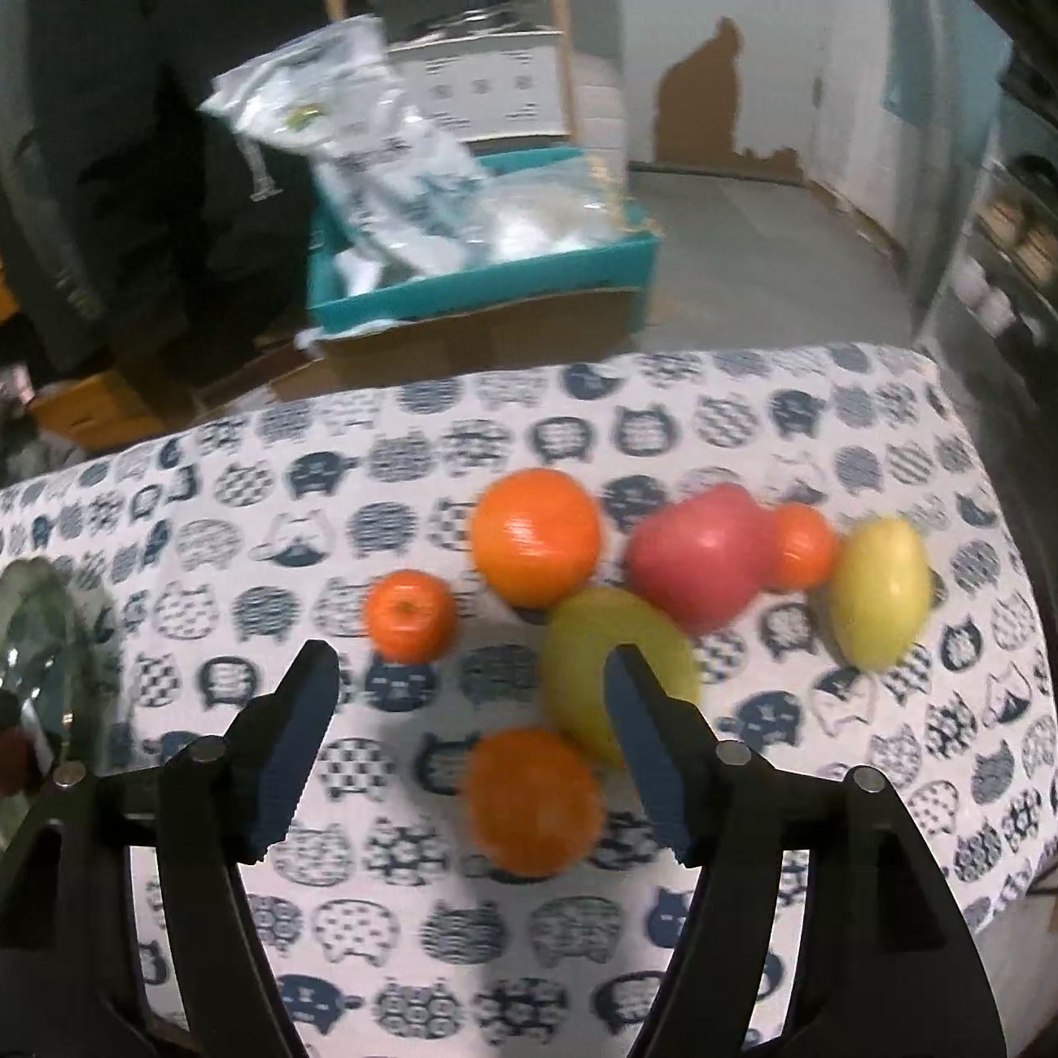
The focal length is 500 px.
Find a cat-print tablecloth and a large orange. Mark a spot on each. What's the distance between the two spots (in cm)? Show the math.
Cat-print tablecloth: at (408, 455), depth ≈ 30.1 cm
Large orange: at (536, 534), depth ≈ 22.2 cm
Gap in the image plane ≈ 8.1 cm
Depth gap = 30.1 − 22.2 = 7.9 cm
Straight-line distance = √(gap in the image plane² + depth gap²) = √(8.1² + 7.9²) = 11.3 cm
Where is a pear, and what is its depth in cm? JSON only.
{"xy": [576, 651], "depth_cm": 19.1}
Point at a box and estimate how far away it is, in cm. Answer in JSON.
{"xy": [491, 281], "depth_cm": 42.9}
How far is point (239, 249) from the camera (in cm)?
51.8
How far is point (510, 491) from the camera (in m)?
0.231
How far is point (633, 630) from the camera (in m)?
0.187
